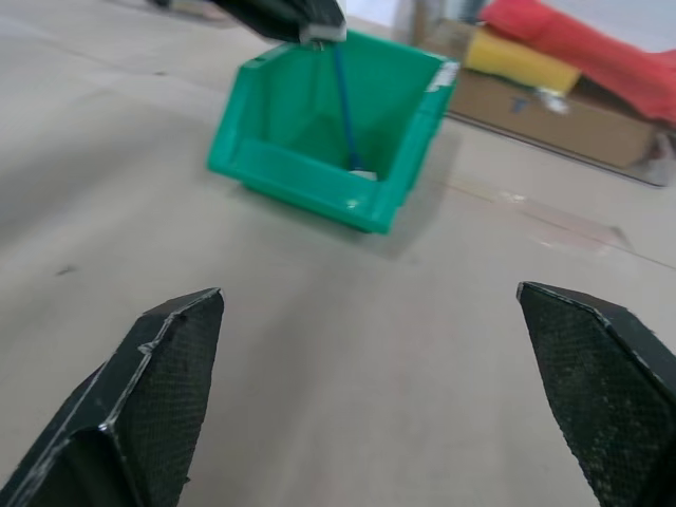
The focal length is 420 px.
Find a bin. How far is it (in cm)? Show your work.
Position in the image: (318, 200)
Edges: (235, 81), (427, 152)
Span in pixels = √((427 − 235)² + (152 − 81)²) = 205 px
True span ≈ 11.9 cm
Distance from the camera = focal length × true span ÷ span in pixels = 420 × 11.9 ÷ 205 = 24.4 cm
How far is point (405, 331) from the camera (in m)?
0.212
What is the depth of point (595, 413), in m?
0.072
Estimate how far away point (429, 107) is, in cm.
24.7
